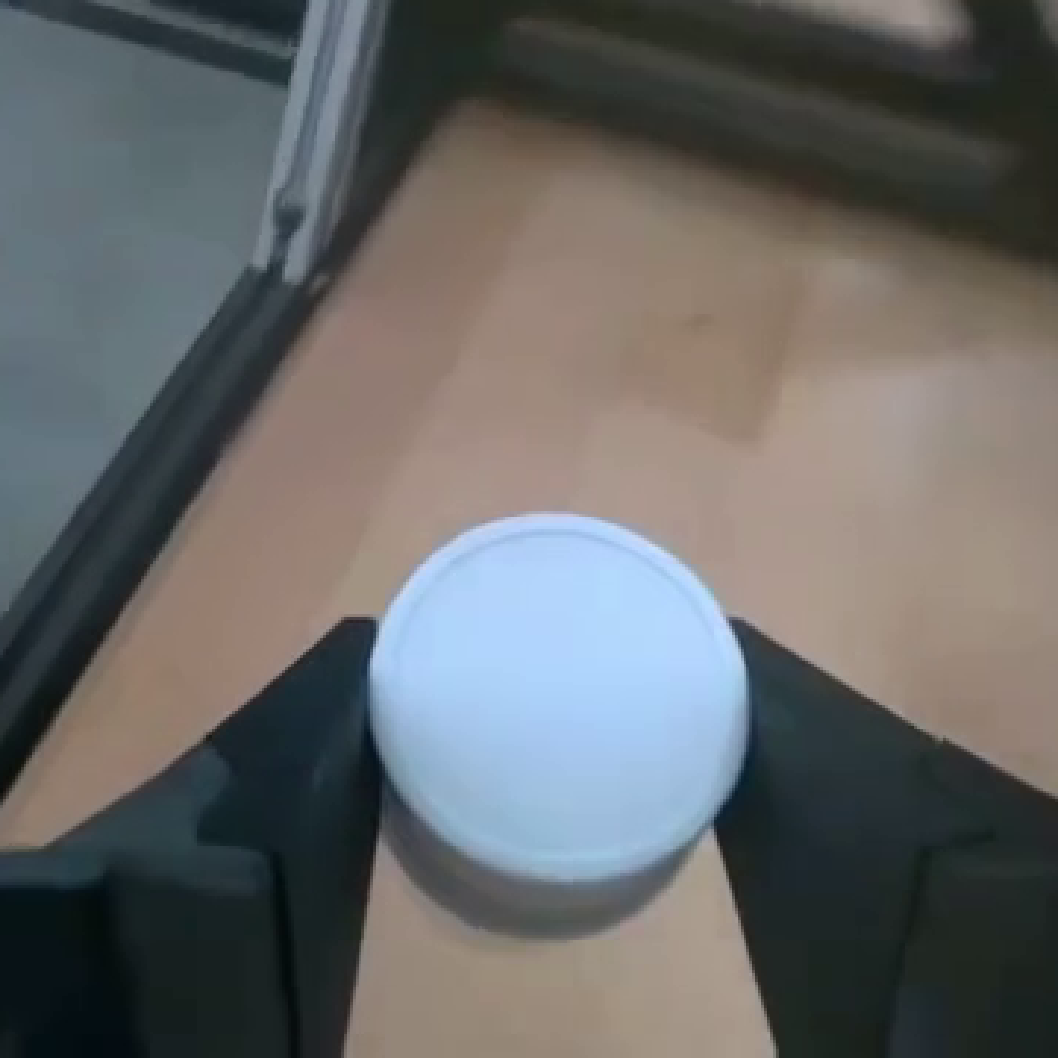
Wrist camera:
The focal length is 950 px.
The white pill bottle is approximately 3.3 cm in width.
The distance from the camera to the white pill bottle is 8.2 cm.
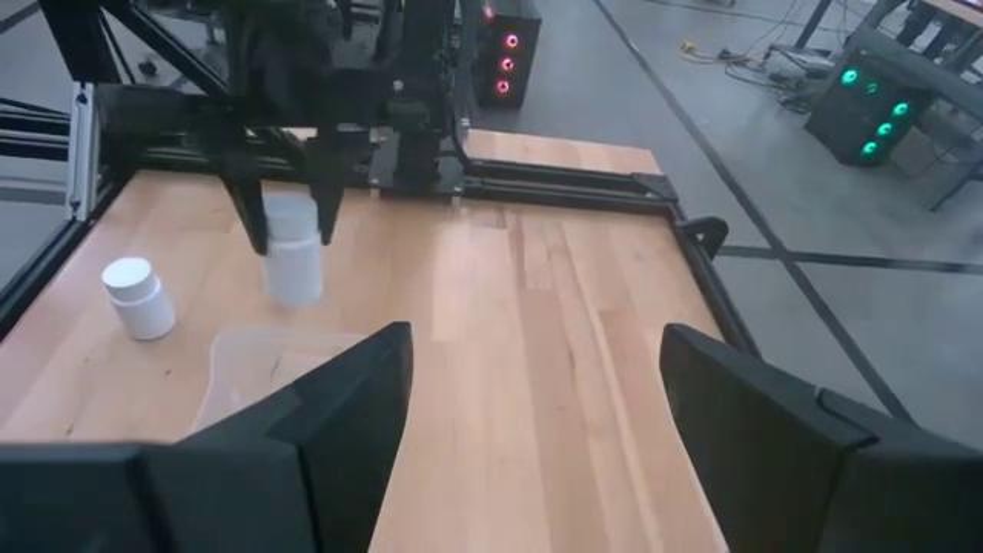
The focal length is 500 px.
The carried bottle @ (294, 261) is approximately 3.5 cm in width.
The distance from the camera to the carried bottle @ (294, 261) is 32.8 cm.
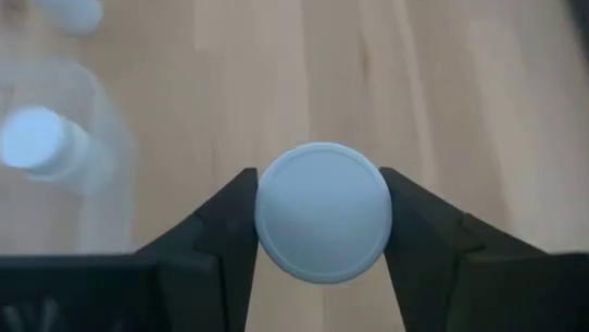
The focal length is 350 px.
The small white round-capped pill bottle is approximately 3.4 cm in width.
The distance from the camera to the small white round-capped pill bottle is 8.9 cm.
